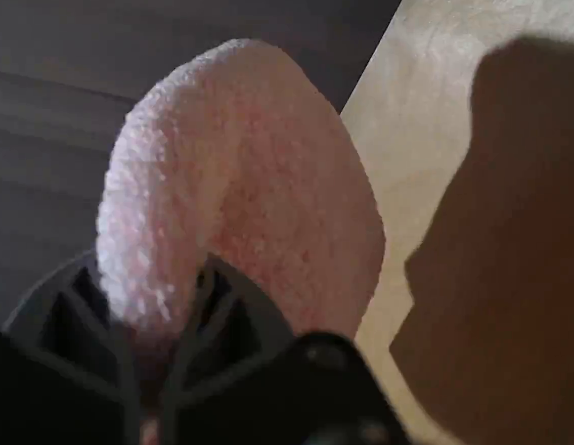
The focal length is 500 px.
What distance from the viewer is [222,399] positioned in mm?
73

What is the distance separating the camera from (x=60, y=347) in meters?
0.086

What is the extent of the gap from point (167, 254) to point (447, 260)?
20.9 cm

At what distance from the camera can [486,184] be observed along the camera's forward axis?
258 millimetres

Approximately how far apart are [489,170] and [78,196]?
1.150 meters

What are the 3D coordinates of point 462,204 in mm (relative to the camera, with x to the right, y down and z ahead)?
(90, -8, 272)

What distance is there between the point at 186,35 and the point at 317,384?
0.932 m

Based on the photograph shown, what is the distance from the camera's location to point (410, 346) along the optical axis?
299mm

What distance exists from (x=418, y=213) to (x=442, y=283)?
4.4cm

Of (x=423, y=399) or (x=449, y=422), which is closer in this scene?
(x=449, y=422)

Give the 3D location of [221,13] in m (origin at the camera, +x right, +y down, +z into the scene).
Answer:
(-0.107, -0.388, 0.885)

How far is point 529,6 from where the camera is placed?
0.234 m

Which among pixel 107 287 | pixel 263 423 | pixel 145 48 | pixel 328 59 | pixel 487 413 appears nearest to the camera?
pixel 263 423

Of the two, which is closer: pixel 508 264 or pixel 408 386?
pixel 508 264

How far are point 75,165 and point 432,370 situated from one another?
105.1 cm

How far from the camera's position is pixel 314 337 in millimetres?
87

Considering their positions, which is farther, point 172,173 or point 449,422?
point 449,422

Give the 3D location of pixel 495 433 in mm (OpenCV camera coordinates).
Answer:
(91, 91, 232)

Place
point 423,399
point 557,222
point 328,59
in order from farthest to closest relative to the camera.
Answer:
point 328,59 → point 423,399 → point 557,222

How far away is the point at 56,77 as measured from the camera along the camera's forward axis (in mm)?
936

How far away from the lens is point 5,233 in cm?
131.3

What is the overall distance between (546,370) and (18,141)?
3.718 ft

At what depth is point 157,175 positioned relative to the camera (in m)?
0.107
